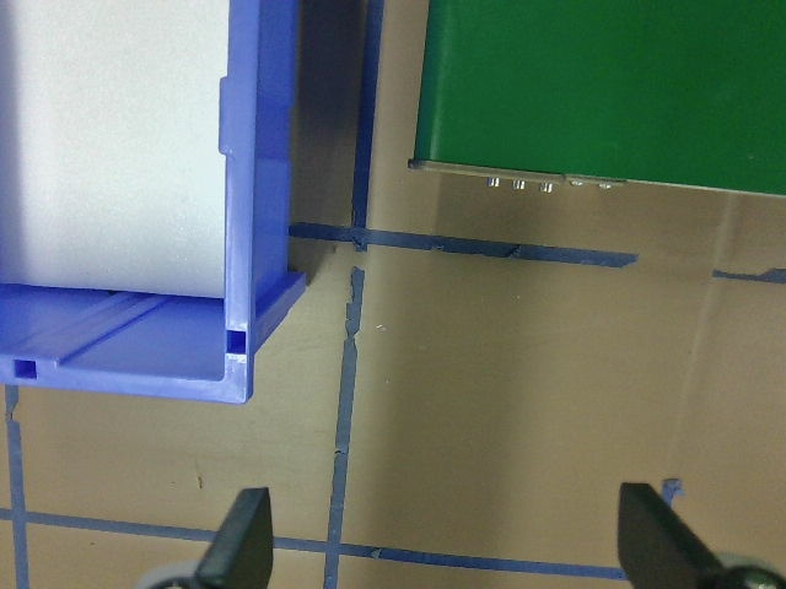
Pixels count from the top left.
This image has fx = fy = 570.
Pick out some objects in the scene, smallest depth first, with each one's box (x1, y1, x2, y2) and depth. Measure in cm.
- green box: [411, 0, 786, 195], 28.3 cm
- blue plastic bin: [0, 0, 305, 404], 28.7 cm

